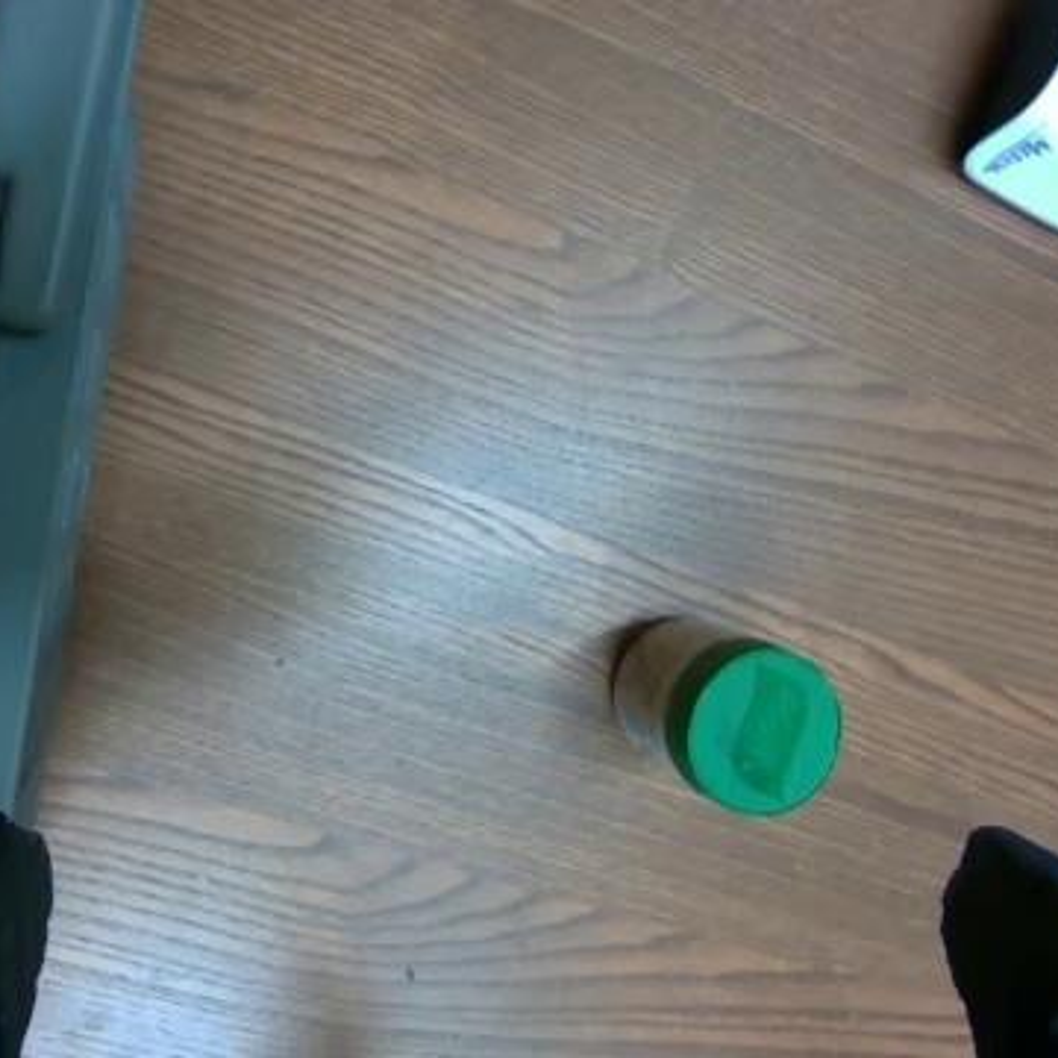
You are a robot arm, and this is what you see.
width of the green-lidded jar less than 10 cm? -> Yes
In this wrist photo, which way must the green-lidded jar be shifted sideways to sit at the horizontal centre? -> Left
